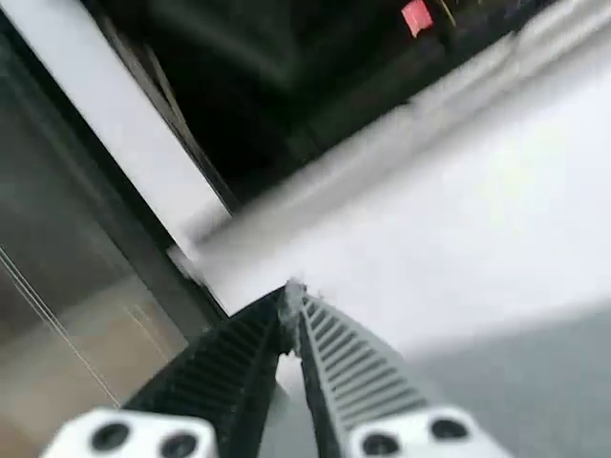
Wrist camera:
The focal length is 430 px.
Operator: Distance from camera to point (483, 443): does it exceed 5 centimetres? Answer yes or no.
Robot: yes
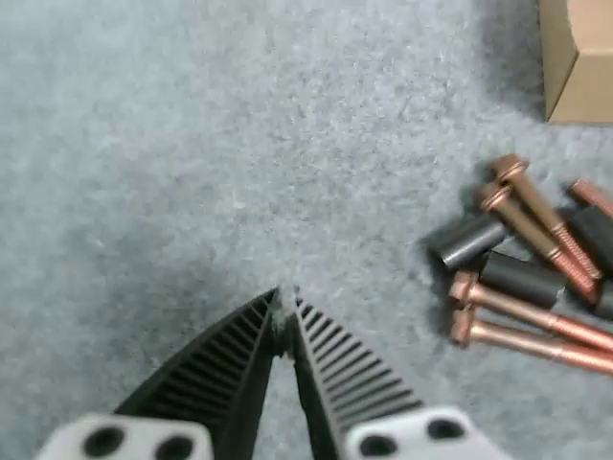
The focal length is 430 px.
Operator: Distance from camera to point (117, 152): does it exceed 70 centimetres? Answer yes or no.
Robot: no
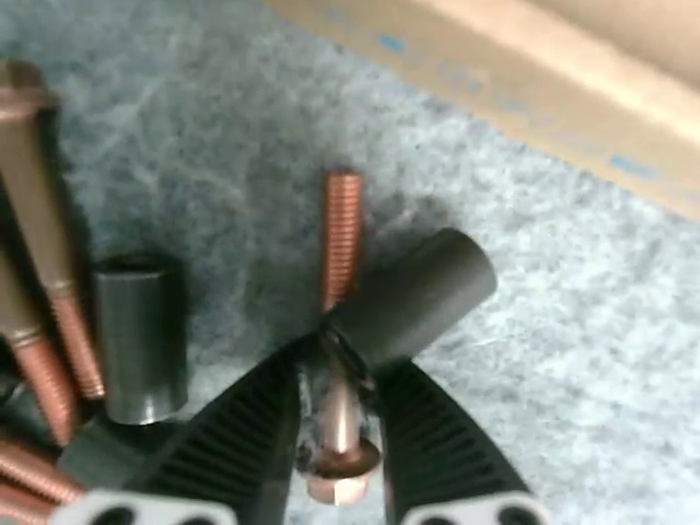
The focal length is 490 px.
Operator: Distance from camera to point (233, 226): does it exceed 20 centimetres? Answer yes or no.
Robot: no
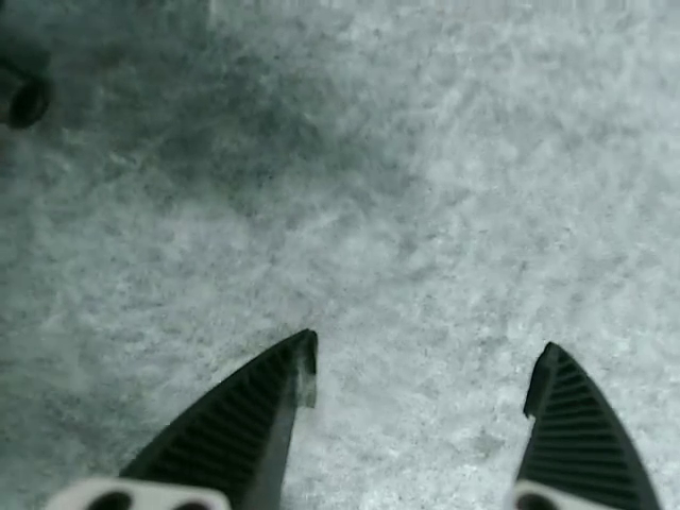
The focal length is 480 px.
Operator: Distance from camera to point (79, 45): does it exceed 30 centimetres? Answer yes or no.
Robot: no
